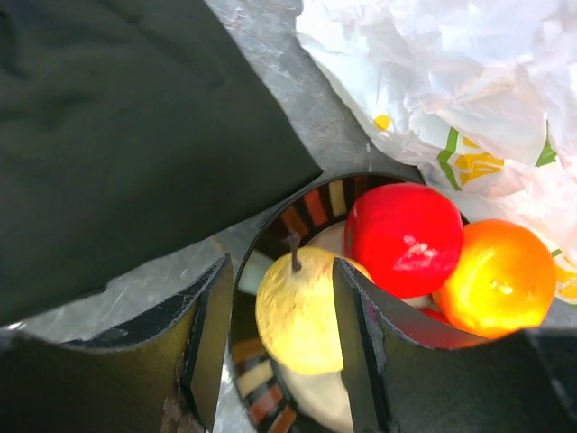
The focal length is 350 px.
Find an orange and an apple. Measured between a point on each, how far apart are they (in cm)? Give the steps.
Orange: at (496, 275), depth ≈ 22.8 cm
Apple: at (406, 238), depth ≈ 20.8 cm
Gap in the image plane ≈ 7.1 cm
Depth gap = 22.8 - 20.8 = 2.0 cm
Total distance = √(gap in the image plane² + depth gap²) = √(7.1² + 2.0²) = 7.4 cm
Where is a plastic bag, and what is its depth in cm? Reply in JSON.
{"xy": [469, 81], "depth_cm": 18.5}
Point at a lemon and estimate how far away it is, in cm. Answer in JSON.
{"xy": [302, 311], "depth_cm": 17.5}
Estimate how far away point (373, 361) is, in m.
0.08
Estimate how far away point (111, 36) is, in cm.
20.8
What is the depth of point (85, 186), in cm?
20.1
